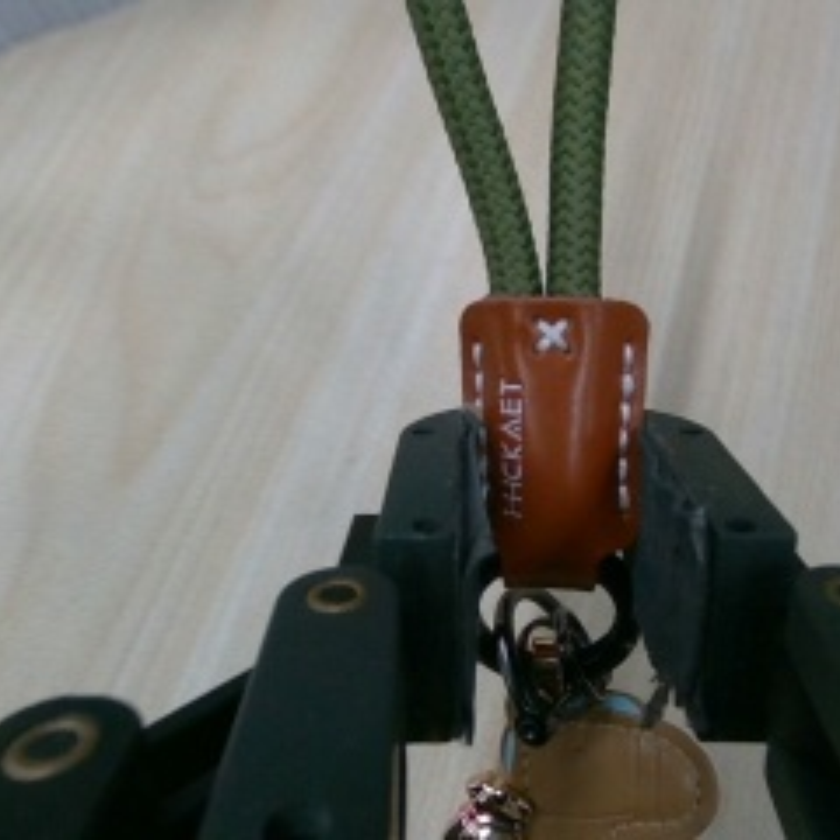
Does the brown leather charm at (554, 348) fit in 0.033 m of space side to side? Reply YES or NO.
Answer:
YES
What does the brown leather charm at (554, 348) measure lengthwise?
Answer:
About 38 mm
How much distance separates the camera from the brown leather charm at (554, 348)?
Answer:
About 98 mm
